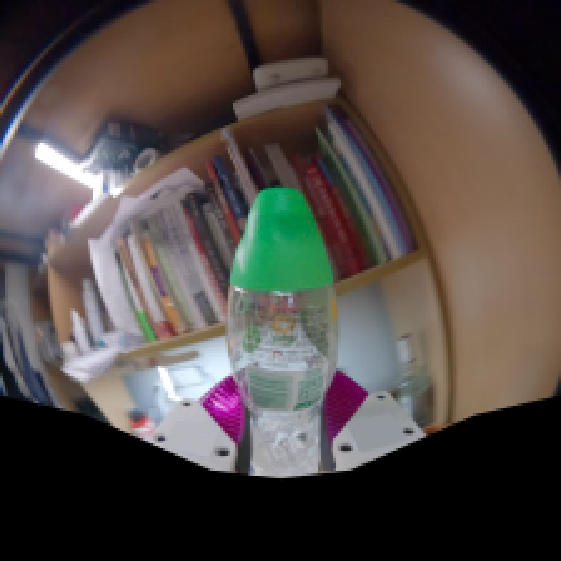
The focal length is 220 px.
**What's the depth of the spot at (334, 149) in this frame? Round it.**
The camera is 36 centimeters from the spot at (334, 149).

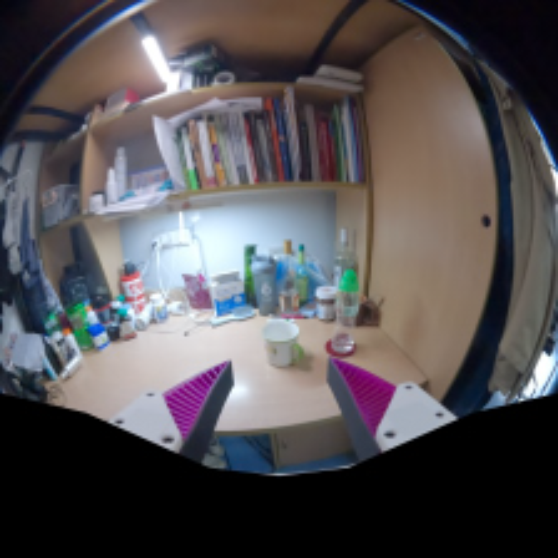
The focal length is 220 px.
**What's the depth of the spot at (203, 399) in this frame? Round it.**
The camera is 10 centimeters from the spot at (203, 399).

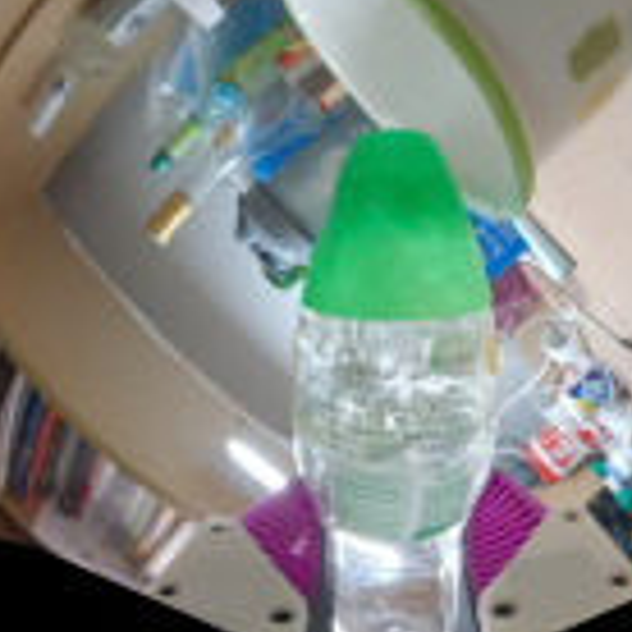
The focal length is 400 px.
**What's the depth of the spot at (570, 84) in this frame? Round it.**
The camera is 6 centimeters from the spot at (570, 84).

